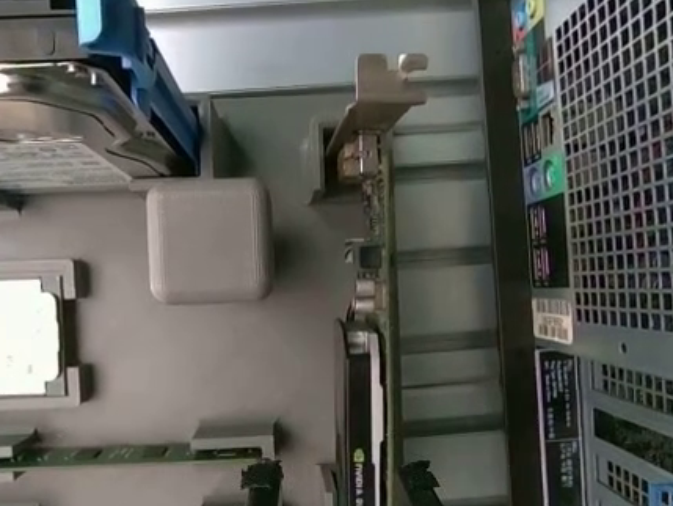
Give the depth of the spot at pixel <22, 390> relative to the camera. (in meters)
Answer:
0.259
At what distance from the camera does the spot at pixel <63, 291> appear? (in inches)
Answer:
10.5
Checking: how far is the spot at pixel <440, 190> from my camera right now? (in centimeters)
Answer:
29.6
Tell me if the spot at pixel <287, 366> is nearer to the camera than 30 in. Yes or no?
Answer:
Yes
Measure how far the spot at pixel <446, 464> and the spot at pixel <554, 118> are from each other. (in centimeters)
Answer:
16.1
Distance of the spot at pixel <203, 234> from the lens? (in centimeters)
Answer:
14.3
